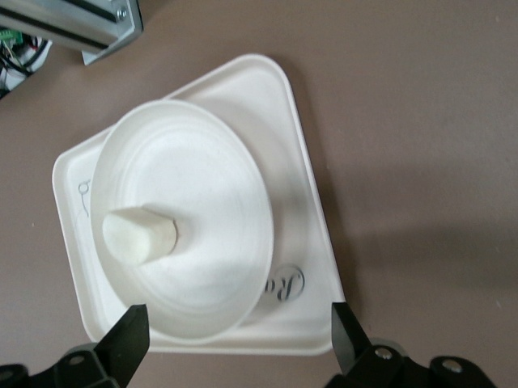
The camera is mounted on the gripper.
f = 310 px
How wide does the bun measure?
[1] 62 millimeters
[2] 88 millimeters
1
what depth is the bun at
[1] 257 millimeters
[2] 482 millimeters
1
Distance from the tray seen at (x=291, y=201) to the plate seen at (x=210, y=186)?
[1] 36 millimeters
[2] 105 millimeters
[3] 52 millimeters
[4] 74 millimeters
4
